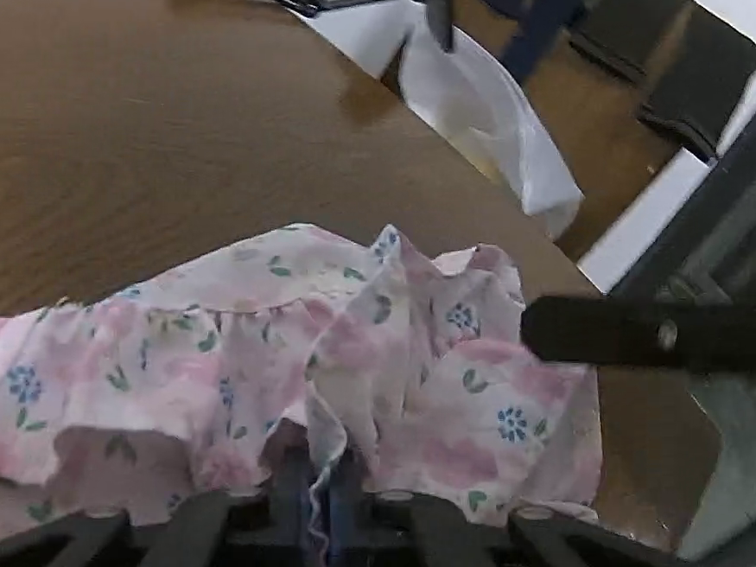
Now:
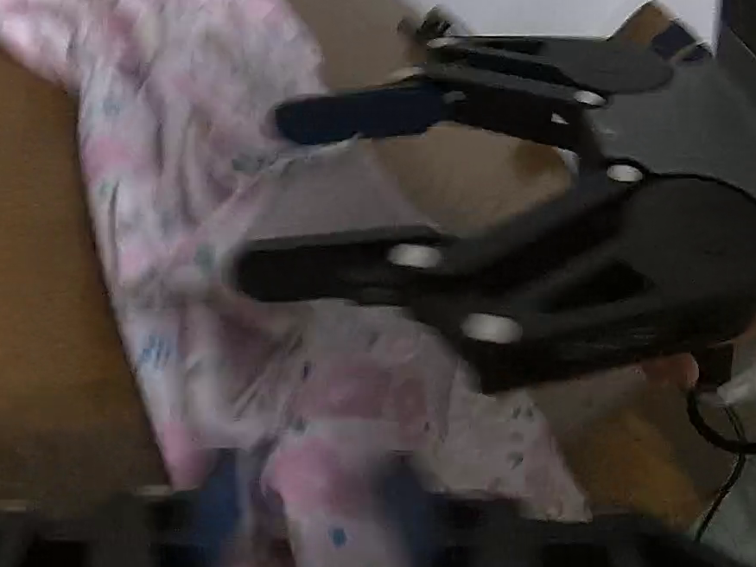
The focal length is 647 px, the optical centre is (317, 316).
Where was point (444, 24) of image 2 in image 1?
out of view
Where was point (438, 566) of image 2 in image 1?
on the gripper
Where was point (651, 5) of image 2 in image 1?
out of view
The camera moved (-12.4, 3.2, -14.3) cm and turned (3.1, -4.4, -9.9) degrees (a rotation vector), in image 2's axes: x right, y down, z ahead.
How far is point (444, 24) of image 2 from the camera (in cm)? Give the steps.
In image 1: out of view, so can't triangulate
Depth by eye ≈ 56.2 cm
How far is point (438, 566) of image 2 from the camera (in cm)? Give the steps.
In image 1: it moves with the camera, so can't triangulate
Depth by eye ≈ 10.2 cm
